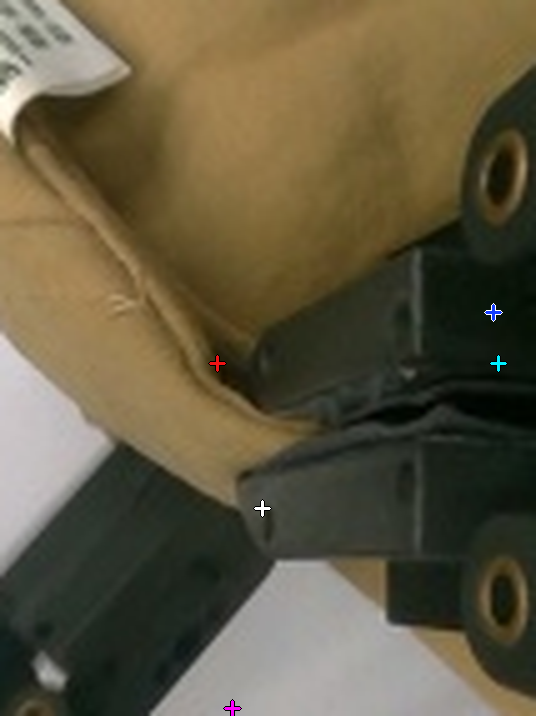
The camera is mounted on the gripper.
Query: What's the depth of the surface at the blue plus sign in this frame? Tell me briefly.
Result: Estimated at 7.6 cm.
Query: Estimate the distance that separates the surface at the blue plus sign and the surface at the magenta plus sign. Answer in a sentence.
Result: The distance is about 16.4 cm.
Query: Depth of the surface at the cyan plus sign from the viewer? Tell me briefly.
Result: About 7.6 cm from the camera.
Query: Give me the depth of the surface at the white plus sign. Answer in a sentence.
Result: It's about 9.8 cm away.
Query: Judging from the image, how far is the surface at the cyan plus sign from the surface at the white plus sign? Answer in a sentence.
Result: That's roughly 3.0 cm.
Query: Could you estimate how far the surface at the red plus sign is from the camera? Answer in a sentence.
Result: Its depth is about 11.2 cm.
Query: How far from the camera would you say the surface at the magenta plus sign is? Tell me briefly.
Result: 22.0 cm or so.
